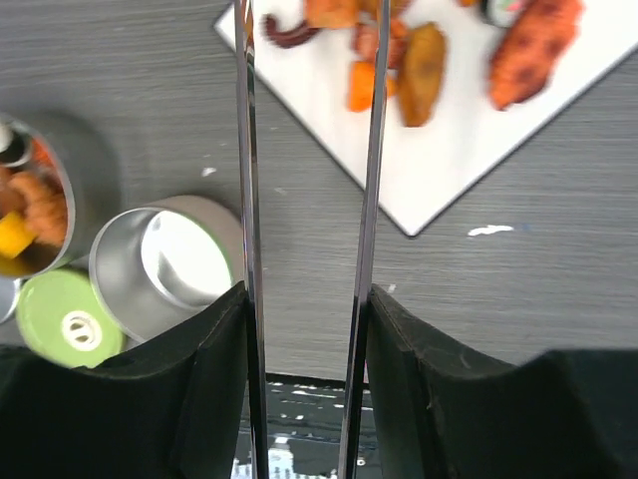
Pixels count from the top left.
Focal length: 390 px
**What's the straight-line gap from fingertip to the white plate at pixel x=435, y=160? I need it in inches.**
Close to 7.1 inches.

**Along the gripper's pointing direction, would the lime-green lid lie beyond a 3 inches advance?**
yes

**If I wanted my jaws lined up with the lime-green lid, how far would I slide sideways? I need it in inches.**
From here, 9.7 inches left.

